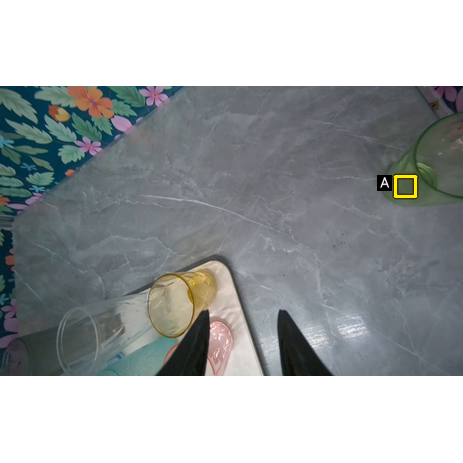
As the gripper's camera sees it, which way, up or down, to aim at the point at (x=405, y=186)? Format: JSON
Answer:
{"answer": "up"}
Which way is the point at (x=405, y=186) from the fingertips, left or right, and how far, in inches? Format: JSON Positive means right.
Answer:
{"right_in": 7.8}
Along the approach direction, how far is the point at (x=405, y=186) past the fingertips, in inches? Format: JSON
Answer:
{"answer_in": 5.1}
